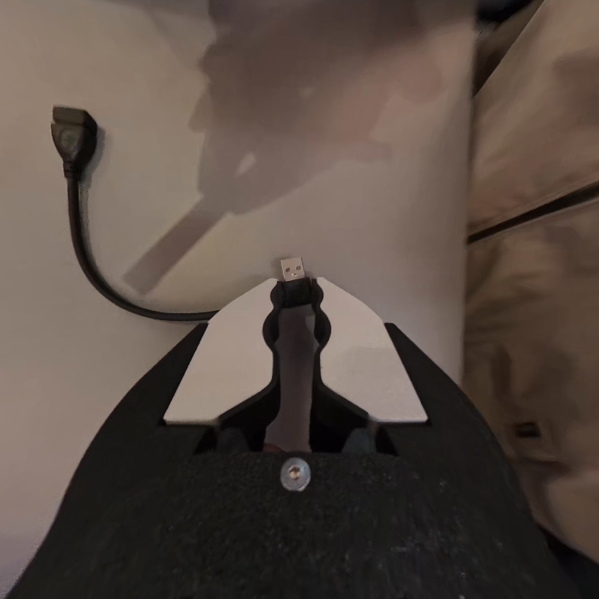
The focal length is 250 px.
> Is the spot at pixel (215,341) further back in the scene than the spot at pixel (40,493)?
No.
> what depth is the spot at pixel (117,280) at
6.1 in.
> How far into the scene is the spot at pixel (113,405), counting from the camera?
5.9 in.
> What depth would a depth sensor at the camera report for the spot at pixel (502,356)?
7.9 in.
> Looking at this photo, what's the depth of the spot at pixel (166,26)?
6.5 in.
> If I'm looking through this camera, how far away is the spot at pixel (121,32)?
6.4 in.
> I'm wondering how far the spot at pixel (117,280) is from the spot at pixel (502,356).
11.1 in.
